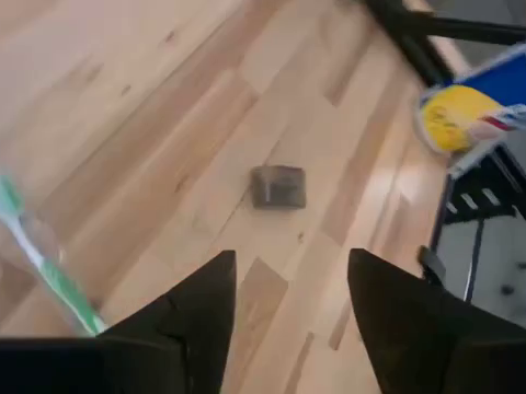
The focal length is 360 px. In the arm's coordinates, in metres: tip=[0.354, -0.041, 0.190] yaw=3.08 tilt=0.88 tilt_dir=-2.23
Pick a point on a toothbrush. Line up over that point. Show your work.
Toothbrush: at (4, 198)
Where the gripper would land: (129, 299)
Error right in the image ≈ -0.090 m
Error up in the image ≈ 0.062 m
Image right, in the arm's axes = (cos(yaw), sin(yaw)) = (cos(3.08), sin(3.08)) = (-0.998, 0.062)
Image up, in the arm's axes = (-sin(yaw), cos(yaw)) = (-0.062, -0.998)
Move = error right × image right + error up × image up = -0.090 × (-0.998, 0.062) + 0.062 × (-0.062, -0.998) = (0.086, -0.067) m
Goal = tip + move = (0.354, -0.041) + (0.086, -0.067) = (0.440, -0.108) m
Distance to move = √(0.086² + (-0.067)²) = 0.109 m
Lined up before moving (within 0.02 m)? 0.109 ≥ 0.02, so no
